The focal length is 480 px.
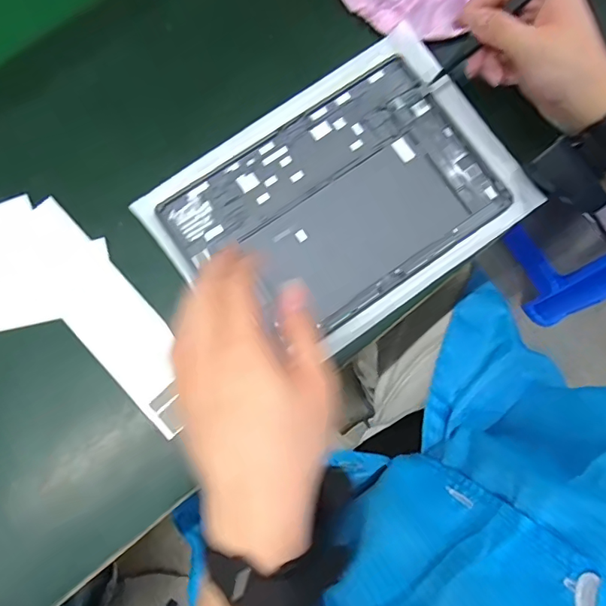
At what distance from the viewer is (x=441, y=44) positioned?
16.74 inches

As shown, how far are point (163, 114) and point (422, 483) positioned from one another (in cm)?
38.9

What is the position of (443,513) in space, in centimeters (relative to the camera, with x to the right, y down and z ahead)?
(8.8, 13.2, 29.9)

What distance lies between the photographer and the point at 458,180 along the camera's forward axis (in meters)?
0.41

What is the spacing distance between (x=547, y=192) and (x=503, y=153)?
5.0 cm

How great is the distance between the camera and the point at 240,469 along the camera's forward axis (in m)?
0.23

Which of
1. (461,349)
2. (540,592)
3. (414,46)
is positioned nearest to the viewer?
(540,592)

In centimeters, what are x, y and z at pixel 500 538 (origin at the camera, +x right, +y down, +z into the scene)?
(10.2, 12.2, 24.6)

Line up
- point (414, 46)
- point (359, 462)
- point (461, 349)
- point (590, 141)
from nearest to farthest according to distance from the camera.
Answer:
point (590, 141), point (414, 46), point (359, 462), point (461, 349)

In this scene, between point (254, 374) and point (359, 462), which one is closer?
point (254, 374)

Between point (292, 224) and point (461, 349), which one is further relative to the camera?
point (461, 349)

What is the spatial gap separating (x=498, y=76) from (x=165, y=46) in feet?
0.95

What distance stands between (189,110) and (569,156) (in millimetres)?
332

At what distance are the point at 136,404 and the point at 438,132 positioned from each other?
344 millimetres

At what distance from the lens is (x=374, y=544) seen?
12.00 inches

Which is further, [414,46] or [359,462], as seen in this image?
[359,462]

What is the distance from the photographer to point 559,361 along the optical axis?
3.660 feet

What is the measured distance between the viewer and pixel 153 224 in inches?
15.52

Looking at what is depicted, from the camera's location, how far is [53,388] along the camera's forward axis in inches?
15.08

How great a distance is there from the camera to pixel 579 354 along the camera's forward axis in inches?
42.60

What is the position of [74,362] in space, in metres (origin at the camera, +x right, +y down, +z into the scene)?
(-0.185, 0.048, 0.385)

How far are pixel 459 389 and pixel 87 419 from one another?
370 millimetres

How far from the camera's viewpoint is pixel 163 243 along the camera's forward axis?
1.291 feet
